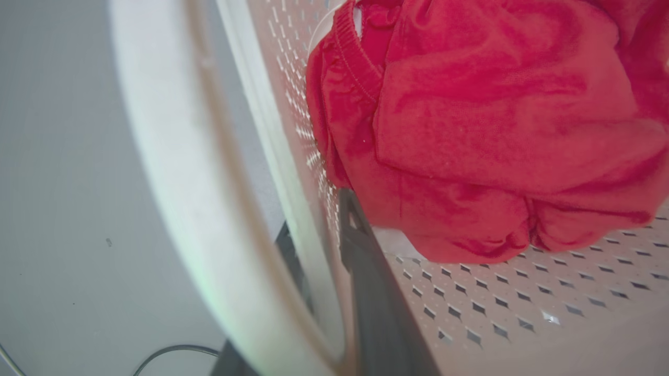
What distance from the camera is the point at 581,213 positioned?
17.9 centimetres

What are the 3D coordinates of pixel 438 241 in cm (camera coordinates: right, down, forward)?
(8.7, 5.0, 21.0)

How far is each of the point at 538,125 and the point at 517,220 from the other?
0.071 m

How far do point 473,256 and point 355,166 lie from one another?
0.119 metres

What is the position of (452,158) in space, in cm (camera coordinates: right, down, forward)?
(8.6, -1.6, 18.5)

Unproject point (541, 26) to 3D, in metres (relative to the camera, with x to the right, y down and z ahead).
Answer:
(0.157, -0.116, 0.185)

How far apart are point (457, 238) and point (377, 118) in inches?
4.53

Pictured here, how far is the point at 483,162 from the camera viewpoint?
0.181 m

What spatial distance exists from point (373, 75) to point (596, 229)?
201mm

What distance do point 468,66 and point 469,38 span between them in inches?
0.86

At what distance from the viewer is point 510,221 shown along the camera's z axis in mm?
189

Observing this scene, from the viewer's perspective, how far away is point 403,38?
201mm

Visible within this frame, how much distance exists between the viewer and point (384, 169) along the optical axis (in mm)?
206

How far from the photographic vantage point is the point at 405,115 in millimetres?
191

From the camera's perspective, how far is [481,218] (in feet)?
0.625

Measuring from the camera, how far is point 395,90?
0.194 meters

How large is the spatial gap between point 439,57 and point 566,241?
0.168 meters

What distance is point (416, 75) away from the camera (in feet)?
0.628
